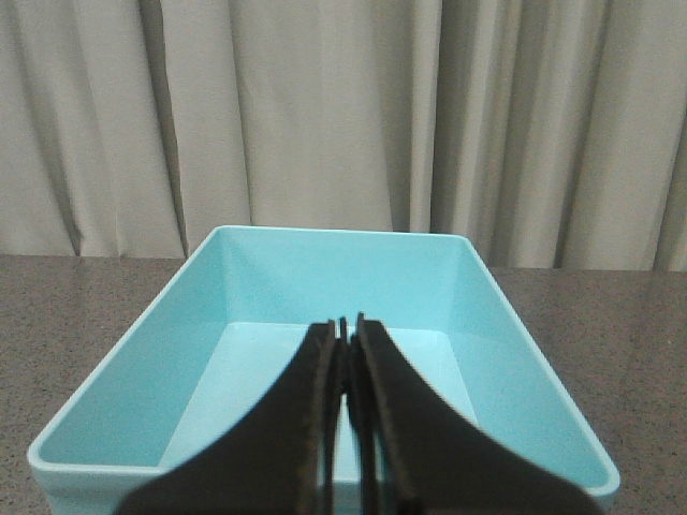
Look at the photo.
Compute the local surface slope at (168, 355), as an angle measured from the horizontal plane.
87 deg
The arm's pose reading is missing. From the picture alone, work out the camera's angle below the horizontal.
21 deg
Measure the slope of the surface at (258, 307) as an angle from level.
89 deg
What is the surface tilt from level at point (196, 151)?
86 deg
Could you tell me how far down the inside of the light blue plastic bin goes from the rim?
10.0 cm
